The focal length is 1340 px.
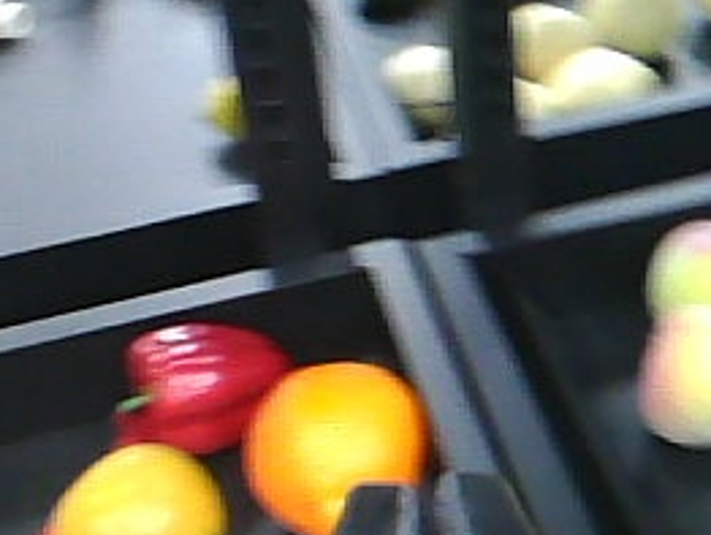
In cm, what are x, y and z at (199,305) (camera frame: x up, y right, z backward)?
(-2.3, -9.6, -82.7)

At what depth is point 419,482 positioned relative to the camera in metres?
0.71

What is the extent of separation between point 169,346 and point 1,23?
646mm

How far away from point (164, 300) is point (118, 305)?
3.0 cm

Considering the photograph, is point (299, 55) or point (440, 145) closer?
point (299, 55)

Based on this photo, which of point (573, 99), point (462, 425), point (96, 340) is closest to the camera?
point (462, 425)

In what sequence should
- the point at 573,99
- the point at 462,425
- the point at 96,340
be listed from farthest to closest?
the point at 573,99, the point at 96,340, the point at 462,425

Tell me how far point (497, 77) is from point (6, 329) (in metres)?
0.34

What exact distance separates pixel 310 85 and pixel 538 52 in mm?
321

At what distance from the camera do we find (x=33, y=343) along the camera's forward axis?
2.694ft

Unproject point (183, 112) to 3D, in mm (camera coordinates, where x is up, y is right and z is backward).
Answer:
(136, -151, -1179)

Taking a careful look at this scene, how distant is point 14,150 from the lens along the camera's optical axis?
1.16 m

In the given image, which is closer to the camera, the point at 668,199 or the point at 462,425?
the point at 462,425

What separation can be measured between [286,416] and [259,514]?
3.44 inches

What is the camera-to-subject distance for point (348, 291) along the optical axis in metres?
0.84

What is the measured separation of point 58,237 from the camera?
35.76 inches

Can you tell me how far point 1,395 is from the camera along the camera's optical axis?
837mm

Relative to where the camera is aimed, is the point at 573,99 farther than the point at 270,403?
Yes

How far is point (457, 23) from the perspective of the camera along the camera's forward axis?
2.557 ft

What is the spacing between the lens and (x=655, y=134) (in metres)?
0.94

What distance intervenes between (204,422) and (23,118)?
520 mm

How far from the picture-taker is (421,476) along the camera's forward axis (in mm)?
717

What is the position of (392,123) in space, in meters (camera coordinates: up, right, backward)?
(0.104, 0.026, -0.966)
